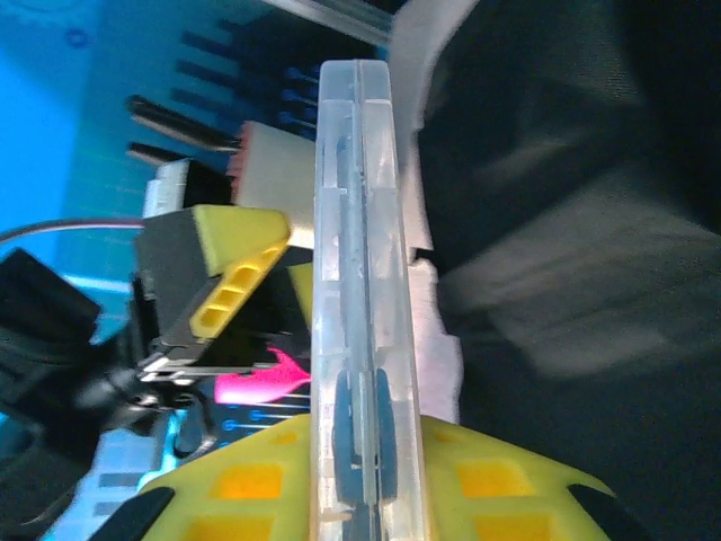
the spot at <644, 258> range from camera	18.4 centimetres.
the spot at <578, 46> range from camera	20.4 centimetres.
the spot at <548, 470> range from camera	6.8 centimetres.
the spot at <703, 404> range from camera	17.6 centimetres.
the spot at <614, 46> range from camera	18.7 centimetres.
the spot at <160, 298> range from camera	18.6 centimetres.
